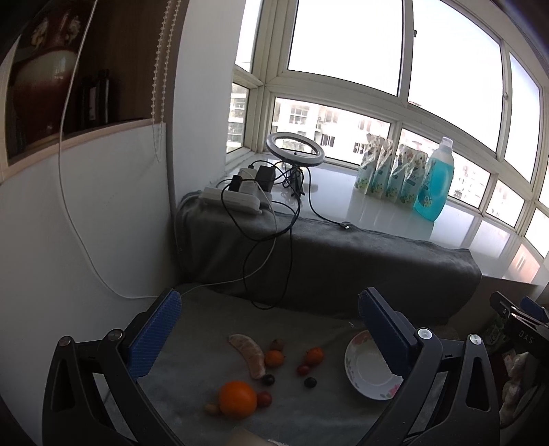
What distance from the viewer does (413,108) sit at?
80.5 centimetres

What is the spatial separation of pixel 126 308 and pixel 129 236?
137 millimetres

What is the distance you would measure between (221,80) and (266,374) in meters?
0.728

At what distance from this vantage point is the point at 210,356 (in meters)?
0.348

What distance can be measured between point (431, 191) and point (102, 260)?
0.940m

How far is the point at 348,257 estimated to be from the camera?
0.408 m

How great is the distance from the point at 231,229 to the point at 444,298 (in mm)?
594

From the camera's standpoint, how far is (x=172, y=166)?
39.5 centimetres

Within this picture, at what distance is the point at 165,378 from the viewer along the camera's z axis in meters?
0.284

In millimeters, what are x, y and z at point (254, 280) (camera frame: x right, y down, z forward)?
(-39, 123, 483)

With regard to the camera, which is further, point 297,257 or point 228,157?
point 228,157

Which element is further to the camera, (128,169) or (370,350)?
(370,350)

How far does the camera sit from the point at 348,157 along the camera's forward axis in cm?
107.4

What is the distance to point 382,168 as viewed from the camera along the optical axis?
2.212 feet

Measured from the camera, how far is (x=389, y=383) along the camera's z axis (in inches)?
11.81

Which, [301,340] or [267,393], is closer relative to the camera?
[267,393]

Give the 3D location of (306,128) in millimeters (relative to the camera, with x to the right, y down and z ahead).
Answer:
(192, -539, 1042)
